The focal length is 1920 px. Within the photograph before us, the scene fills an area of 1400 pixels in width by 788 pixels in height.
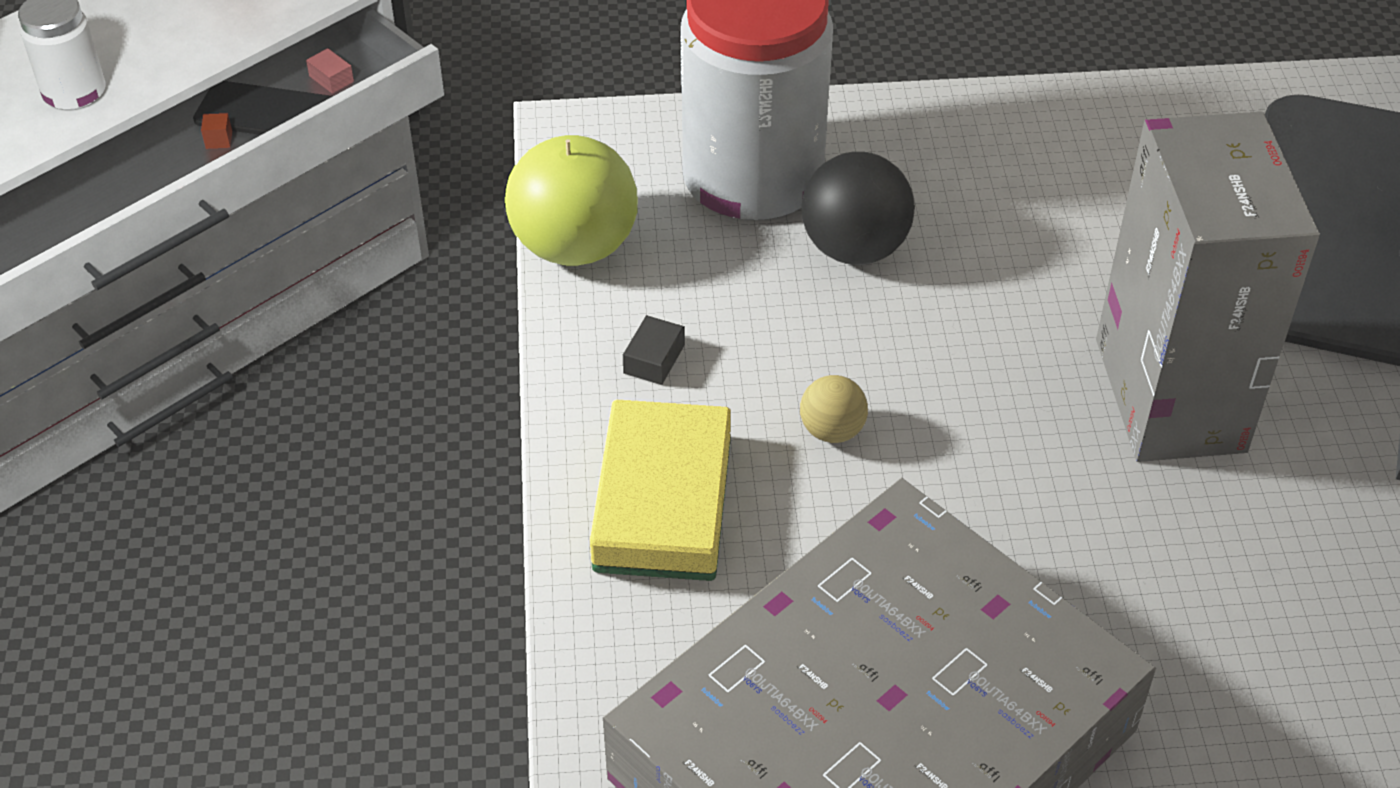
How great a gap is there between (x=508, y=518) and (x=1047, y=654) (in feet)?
4.402

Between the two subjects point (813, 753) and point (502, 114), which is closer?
point (813, 753)

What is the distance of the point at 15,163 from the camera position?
1.952 m

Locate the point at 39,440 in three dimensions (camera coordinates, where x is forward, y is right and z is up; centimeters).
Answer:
(215.5, -74.3, -5.2)

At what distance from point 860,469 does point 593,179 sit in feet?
0.749

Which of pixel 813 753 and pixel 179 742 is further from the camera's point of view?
pixel 179 742

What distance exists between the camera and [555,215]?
3.600 ft

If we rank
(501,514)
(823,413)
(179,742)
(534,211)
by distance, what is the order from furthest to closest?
1. (501,514)
2. (179,742)
3. (534,211)
4. (823,413)

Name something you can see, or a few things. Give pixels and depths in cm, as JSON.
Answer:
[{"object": "ball", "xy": [858, 208], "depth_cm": 109.9}]

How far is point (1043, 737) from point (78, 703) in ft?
4.657

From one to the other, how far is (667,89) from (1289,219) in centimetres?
181.9

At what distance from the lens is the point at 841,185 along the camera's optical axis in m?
1.102

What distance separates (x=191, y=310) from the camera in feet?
7.230

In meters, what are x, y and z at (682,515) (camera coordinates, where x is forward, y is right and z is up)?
(0.988, -0.009, -0.063)

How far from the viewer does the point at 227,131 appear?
2077 mm

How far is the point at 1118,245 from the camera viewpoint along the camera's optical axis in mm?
1046

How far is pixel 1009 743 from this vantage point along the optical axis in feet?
2.832

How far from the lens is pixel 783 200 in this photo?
3.800 feet
